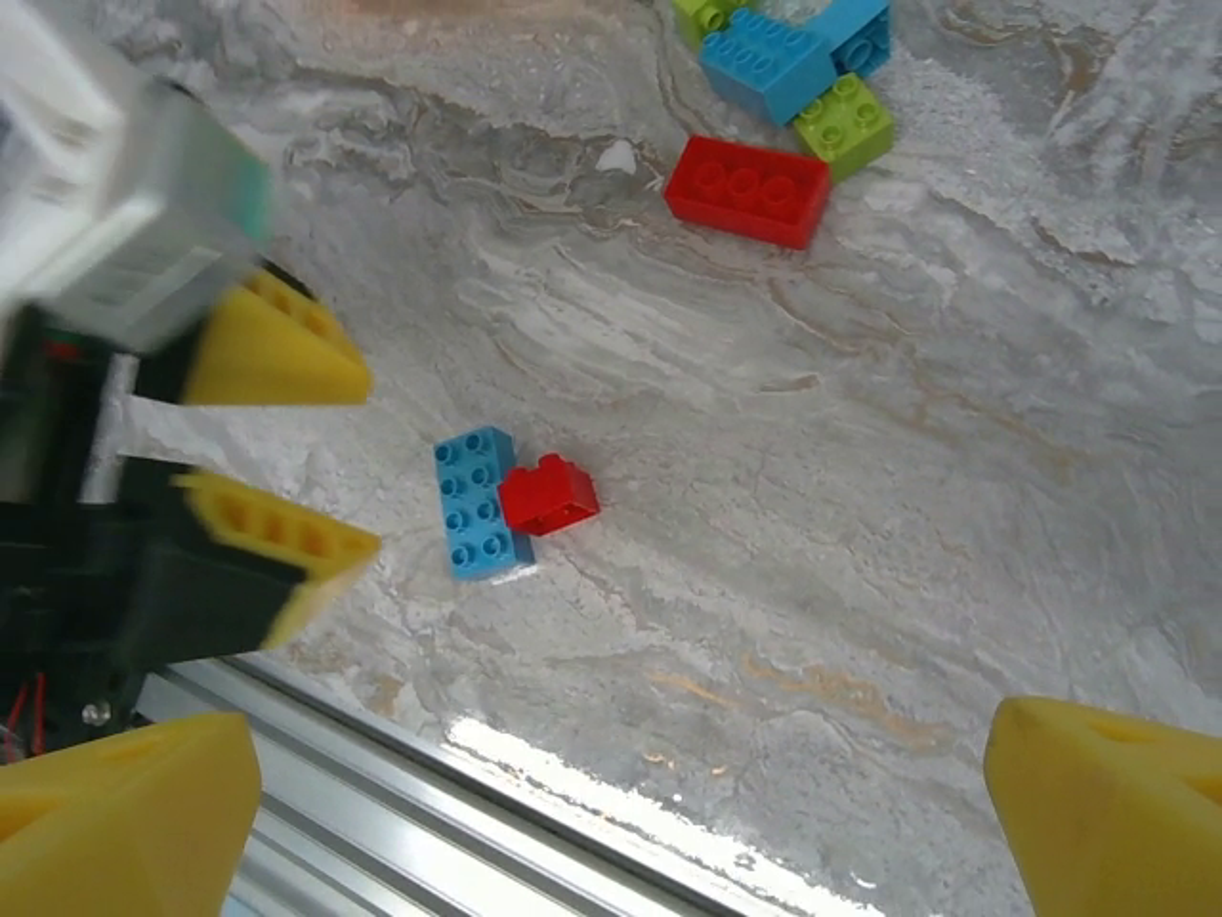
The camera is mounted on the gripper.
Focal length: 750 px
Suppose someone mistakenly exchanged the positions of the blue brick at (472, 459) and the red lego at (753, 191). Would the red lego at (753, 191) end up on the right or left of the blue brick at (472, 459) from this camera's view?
left
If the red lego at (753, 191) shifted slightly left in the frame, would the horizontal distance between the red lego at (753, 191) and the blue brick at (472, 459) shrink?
yes
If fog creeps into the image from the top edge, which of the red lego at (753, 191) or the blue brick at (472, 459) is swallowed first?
the red lego
